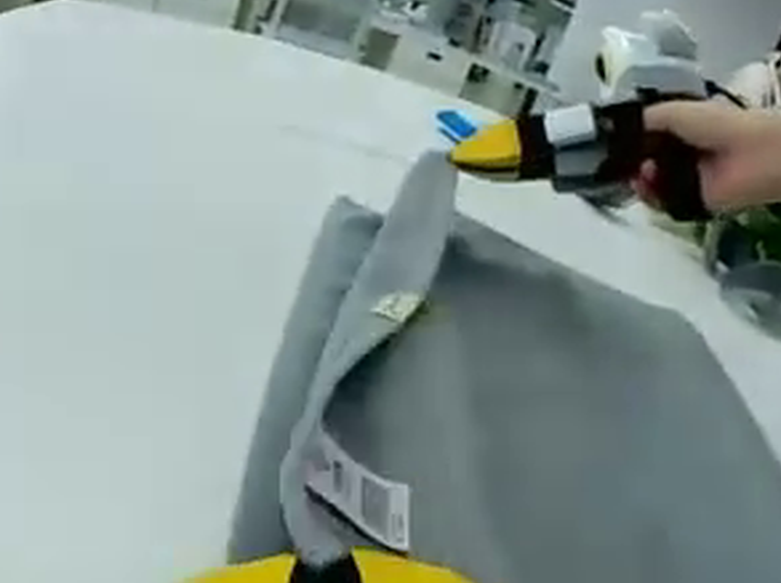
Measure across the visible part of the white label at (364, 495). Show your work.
Physical size ≈ 4.2 cm
Edges: (308, 460), (410, 524)
Size in pixels = √((410 - 308)² + (524 - 460)²) = 120 px
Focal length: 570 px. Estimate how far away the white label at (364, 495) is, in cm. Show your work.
Depth = focal length · physical size / size in pixels = 570 · 4.2 / 120 = 19.9 cm
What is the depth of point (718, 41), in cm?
272.4
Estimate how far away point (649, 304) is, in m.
0.465
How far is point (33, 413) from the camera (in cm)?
17.4
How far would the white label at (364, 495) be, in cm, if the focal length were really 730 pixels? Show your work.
Depth = focal length · physical size / size in pixels = 730 · 4.2 / 120 = 25.6 cm
